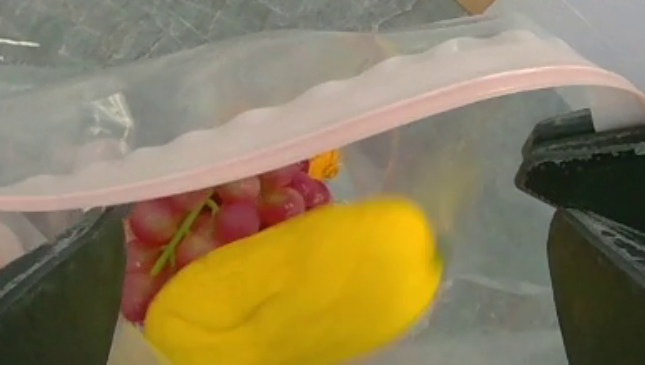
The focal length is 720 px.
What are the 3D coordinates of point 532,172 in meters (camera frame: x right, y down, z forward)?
(0.047, -0.002, 0.160)

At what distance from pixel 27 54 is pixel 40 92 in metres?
0.053

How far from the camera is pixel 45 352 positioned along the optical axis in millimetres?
109

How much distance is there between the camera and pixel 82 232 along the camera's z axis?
0.429 feet

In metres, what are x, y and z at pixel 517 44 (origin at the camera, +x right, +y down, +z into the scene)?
(0.039, -0.028, 0.143)

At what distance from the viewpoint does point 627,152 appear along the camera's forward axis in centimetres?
14.6

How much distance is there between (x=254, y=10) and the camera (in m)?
0.471

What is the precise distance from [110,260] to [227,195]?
15.9cm

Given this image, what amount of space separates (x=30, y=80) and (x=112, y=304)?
26.6 cm

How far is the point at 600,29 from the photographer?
58.4 centimetres

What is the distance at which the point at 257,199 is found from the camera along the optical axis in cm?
30.6

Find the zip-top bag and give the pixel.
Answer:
(182,114)

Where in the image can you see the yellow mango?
[297, 297]

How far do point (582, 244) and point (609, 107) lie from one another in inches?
1.45

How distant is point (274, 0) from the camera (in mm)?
484

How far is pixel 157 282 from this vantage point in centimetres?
27.7
